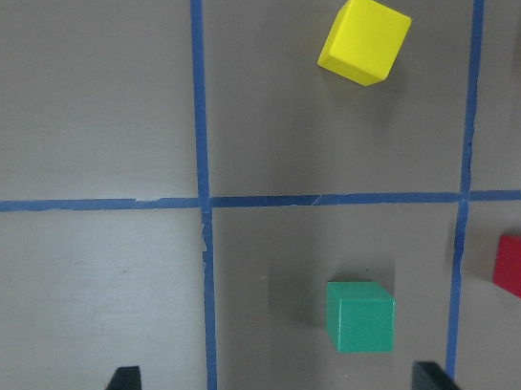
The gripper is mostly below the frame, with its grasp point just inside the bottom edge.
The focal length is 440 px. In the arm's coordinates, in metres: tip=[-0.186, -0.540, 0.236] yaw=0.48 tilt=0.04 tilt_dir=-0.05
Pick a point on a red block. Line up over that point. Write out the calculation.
Red block: pixel (517, 274)
Where the gripper would land: (245, 240)
Error right in the image: about 0.242 m
Error up in the image: about -0.033 m
Image right, in the arm's axes = (cos(yaw), sin(yaw)) = (cos(0.48), sin(0.48)) = (0.887, 0.462)
Image up, in the arm's axes = (-sin(yaw), cos(yaw)) = (-0.462, 0.887)
Move = error right * image right + error up * image up = 0.242 * (0.887, 0.462) + (-0.033) * (-0.462, 0.887) = (0.230, 0.083) m
New position = tip + move = (-0.186, -0.540) + (0.230, 0.083) = (0.044, -0.457) m
Distance to move = sqrt(0.230^2 + 0.083^2) = 0.245 m
Already lined up (within 0.02 m)? 0.245 >= 0.02, so no
